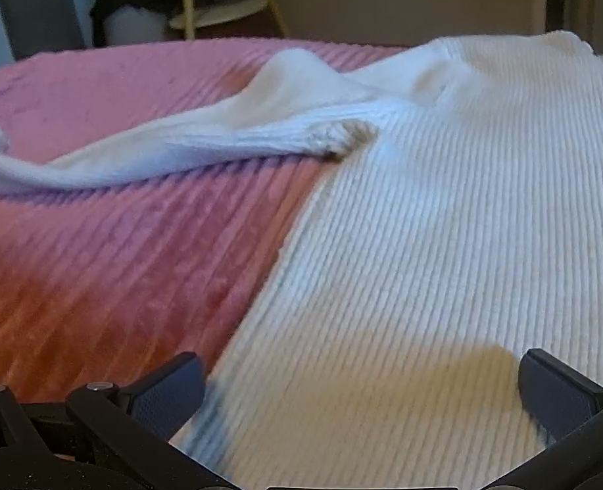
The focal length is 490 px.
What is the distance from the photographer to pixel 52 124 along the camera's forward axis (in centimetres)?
38.7

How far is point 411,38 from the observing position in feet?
5.515

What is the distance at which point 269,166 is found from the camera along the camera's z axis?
25.9 centimetres

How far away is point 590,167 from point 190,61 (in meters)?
0.369

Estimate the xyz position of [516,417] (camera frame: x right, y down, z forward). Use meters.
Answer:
(0.063, 0.053, 0.132)

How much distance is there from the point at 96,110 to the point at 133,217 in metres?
0.189

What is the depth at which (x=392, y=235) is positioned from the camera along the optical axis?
0.199 meters

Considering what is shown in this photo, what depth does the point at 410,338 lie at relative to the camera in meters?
0.163

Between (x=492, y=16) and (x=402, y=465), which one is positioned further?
(x=492, y=16)

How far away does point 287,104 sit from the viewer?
0.947ft

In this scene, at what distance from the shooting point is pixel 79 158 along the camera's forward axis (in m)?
0.297

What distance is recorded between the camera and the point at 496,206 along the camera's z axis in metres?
0.204

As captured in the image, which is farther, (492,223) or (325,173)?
(325,173)

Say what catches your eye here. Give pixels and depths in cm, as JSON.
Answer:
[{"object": "white ribbed sweater", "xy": [556, 211], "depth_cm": 19.7}, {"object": "pink ribbed blanket", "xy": [83, 277], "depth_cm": 22.0}]

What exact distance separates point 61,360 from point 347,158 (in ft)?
0.529

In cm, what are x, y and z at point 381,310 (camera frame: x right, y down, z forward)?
(2.8, 2.3, 17.4)

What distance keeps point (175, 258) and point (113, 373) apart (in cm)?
6.3

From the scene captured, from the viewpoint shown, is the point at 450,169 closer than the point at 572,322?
No
